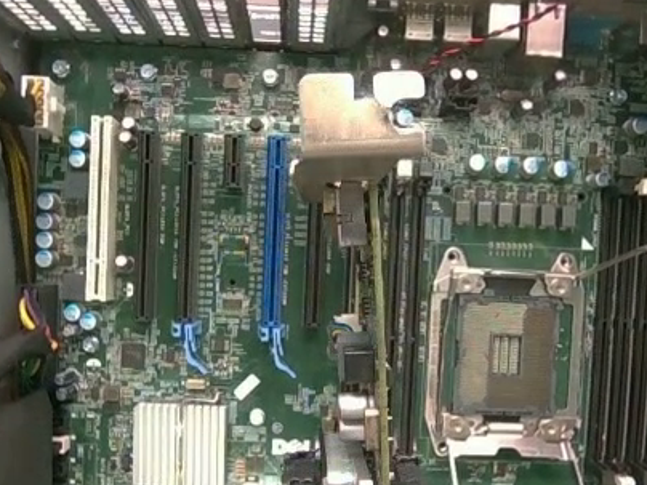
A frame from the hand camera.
**Question:** Range to the empty cpu socket at 505,354? Tell me briefly.
**Answer:** Maybe 30.7 cm.

**Question:** How far does the motherboard at 220,360 lie from the point of view of this shot? Tell me briefly.
**Answer:** Its depth is about 30.3 cm.

**Question:** So how far away from us is pixel 444,221 in this picture? Tell me briefly.
**Answer:** It's 30.9 cm away.

**Question:** How much is the distance from the motherboard at 220,360 to the empty cpu socket at 505,354? Tell me briefly.
**Answer:** 13.9 cm or so.

**Question:** What is the distance between the camera and the silver finned heatsink at 180,445? Tell me briefly.
**Answer:** I'd say 29.5 cm.

